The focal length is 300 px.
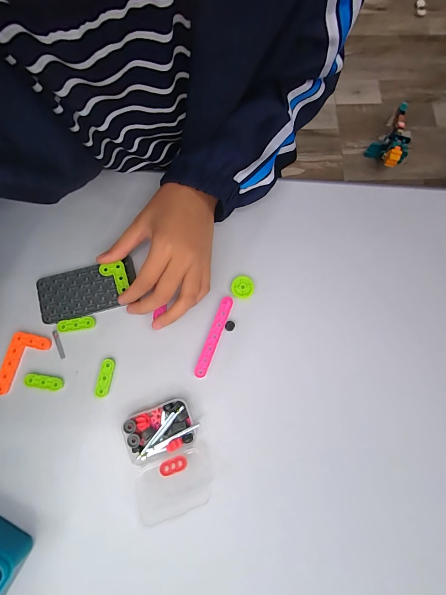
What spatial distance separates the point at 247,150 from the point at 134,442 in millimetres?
301

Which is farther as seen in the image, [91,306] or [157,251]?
[91,306]

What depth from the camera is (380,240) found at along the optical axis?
0.492m

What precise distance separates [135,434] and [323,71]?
0.421 meters

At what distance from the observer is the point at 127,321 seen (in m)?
0.317

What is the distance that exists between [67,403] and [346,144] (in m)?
1.187

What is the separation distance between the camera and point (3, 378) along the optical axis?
0.300 m

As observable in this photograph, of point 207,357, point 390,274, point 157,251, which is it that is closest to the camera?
point 157,251

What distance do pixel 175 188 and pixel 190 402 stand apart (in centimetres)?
21.2

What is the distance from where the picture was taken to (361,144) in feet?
3.480

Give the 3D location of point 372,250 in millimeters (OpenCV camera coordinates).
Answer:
(248, -78, 499)

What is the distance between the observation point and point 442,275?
0.378 m

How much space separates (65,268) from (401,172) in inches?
50.97

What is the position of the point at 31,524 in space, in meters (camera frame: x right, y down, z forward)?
(-0.177, 0.210, 0.278)

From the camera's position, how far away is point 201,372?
0.992 feet

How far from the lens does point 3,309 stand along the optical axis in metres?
0.315

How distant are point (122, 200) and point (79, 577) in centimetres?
36.8

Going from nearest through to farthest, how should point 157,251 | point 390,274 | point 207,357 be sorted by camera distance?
1. point 157,251
2. point 207,357
3. point 390,274

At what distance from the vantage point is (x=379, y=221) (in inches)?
19.49

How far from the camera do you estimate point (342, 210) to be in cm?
56.5

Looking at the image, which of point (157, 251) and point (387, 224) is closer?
point (157, 251)

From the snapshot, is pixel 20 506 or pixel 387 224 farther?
pixel 387 224

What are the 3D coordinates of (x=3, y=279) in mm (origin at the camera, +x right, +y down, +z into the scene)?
(-234, -19, 321)
